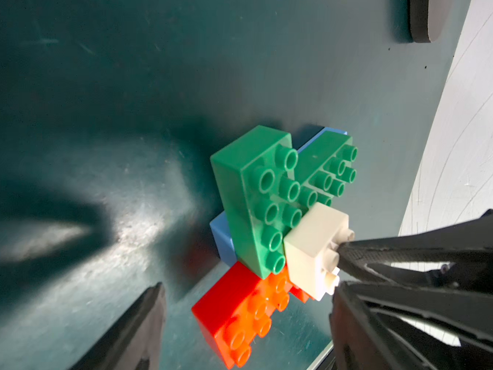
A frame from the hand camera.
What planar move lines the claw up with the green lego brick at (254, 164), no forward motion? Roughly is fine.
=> 1 mm to the right, 45 mm up.
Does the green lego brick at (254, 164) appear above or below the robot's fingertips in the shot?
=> Above.
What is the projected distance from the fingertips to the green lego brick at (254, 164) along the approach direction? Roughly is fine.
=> 23 mm.
